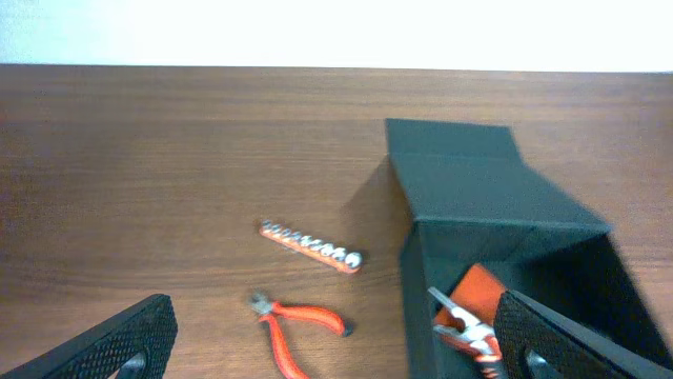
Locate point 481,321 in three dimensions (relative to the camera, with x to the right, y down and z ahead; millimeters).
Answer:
(139, 128, 330)

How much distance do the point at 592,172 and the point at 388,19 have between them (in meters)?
0.398

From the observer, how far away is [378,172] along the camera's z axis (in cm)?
47.3

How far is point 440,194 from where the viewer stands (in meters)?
0.376

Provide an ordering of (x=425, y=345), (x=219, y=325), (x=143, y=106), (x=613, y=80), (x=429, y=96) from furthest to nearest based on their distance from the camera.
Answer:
(x=613, y=80) → (x=429, y=96) → (x=143, y=106) → (x=219, y=325) → (x=425, y=345)

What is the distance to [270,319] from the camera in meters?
0.332

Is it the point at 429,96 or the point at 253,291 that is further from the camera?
the point at 429,96

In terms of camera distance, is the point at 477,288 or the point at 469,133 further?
the point at 469,133

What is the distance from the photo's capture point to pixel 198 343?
326 millimetres

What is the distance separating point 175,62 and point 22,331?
462 mm

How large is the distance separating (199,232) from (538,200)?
39.1 centimetres

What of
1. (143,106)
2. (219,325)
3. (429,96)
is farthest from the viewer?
(429,96)

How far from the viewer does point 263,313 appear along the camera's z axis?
0.338 metres

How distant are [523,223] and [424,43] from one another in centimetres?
40.4

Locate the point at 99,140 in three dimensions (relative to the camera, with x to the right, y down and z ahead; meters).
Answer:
(-0.334, -0.070, 0.474)

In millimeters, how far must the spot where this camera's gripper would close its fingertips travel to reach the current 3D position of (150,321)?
47

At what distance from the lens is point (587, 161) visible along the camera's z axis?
51.4 cm

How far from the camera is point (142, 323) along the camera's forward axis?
0.080 meters

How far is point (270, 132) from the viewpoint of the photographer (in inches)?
19.95

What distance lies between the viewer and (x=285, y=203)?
43.2 centimetres

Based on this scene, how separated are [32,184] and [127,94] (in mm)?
192

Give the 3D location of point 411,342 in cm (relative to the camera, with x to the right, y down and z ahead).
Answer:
(7.1, 14.5, 32.5)

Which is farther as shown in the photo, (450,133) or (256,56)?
(256,56)

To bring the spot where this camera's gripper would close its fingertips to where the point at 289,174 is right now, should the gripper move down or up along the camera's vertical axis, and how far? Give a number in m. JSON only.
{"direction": "up", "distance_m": 0.055}

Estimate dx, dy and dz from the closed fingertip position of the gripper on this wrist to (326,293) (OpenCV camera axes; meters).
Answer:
(-0.011, 0.076, 0.269)

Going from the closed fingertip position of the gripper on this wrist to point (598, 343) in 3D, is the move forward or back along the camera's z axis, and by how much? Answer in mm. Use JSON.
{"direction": "back", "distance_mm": 31}

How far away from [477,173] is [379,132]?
0.157 meters
